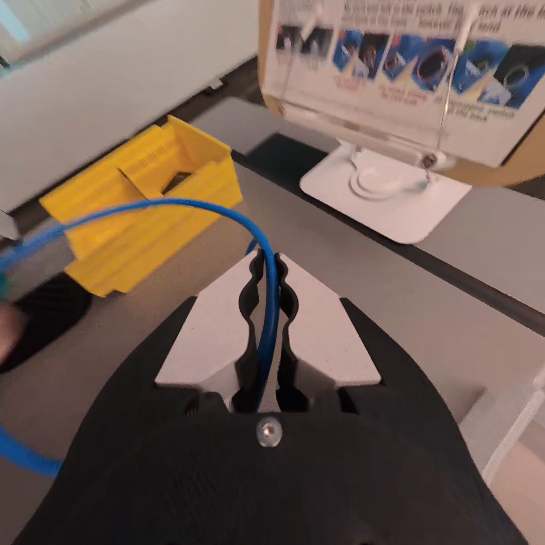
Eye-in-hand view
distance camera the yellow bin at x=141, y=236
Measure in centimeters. 33.5 cm
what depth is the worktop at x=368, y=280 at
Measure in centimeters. 30.2 cm
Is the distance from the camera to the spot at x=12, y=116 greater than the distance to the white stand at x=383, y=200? Yes
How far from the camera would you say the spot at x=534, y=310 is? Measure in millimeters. 245 mm
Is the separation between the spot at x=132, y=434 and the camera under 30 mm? No
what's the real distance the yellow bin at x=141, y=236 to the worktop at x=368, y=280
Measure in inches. 12.9 in
